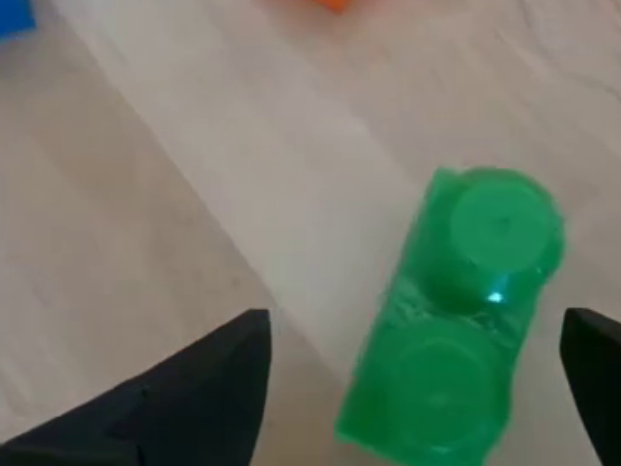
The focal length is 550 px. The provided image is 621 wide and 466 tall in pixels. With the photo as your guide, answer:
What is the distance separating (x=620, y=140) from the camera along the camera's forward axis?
140mm

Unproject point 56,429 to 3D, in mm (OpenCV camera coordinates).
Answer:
(-28, 22, 63)

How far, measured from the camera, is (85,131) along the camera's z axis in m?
0.155

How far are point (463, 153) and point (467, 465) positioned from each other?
7.8 cm

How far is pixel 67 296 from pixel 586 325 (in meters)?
0.120

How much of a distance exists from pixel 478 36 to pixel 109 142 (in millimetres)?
106

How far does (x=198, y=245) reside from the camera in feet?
0.470

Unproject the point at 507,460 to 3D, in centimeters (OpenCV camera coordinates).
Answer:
(4.5, 5.2, 12.2)

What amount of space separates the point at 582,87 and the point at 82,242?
14.0 cm

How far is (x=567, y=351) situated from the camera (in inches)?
3.94

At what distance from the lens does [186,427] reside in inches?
2.73

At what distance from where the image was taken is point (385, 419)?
0.331ft

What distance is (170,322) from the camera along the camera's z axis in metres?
0.139

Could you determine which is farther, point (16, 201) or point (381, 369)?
point (16, 201)

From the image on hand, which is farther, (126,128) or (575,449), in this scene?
(126,128)

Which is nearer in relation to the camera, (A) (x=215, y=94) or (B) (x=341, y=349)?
(B) (x=341, y=349)

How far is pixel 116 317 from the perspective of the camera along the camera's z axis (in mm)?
140

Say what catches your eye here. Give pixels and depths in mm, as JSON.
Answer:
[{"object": "green block", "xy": [455, 327], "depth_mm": 101}]
